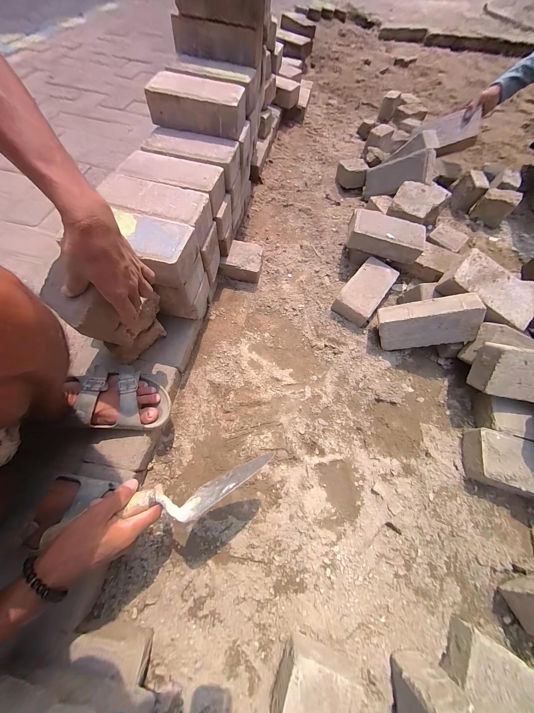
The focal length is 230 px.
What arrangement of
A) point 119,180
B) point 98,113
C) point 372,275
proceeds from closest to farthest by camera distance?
point 119,180 < point 372,275 < point 98,113

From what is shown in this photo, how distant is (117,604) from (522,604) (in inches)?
26.29

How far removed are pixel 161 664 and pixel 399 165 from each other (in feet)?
4.406

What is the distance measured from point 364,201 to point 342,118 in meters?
0.622

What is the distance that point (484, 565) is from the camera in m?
0.436

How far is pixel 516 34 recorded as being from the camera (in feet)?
4.711

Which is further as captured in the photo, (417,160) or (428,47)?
(428,47)

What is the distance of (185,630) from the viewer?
0.373 meters

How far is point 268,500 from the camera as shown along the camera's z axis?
0.462m

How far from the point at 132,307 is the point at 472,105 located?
123.6 cm

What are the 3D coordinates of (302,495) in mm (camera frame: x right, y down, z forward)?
(71, 277, 460)

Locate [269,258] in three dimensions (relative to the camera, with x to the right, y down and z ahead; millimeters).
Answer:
(8, -310, 736)

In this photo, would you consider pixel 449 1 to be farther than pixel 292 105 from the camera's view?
Yes

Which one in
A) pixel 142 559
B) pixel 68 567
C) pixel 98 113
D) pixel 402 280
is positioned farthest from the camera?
pixel 98 113

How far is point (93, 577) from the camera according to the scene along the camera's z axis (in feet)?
1.209

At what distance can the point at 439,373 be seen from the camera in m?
0.615

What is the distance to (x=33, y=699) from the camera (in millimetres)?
254

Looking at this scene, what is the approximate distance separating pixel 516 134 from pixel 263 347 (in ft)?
5.041

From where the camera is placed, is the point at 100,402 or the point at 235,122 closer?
the point at 100,402

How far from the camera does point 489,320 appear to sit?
0.553 m

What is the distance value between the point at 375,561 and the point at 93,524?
474 millimetres

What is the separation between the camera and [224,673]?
36.3 cm

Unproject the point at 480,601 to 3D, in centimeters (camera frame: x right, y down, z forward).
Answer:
(38.6, 44.1, 41.7)
